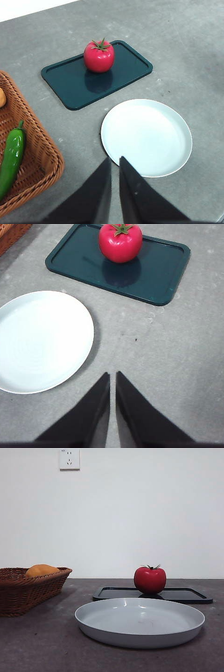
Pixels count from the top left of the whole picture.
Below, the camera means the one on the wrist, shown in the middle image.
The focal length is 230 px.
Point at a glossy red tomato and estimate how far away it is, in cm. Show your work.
Pixel: (120, 241)
Edge pixels: (100, 249), (141, 232)
Apparent span = sqrt((141 - 100)**2 + (249 - 232)**2) = 44 px
Physical span ~ 8.2 cm
Depth = focal length * physical span / apparent span = 230 * 8.2 / 44 = 42.9 cm
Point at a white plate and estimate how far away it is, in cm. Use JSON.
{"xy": [36, 341], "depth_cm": 38.0}
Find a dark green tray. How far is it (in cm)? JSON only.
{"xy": [159, 269], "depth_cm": 44.9}
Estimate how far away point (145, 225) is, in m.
0.526
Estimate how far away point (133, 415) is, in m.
0.079
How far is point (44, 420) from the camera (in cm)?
32.0
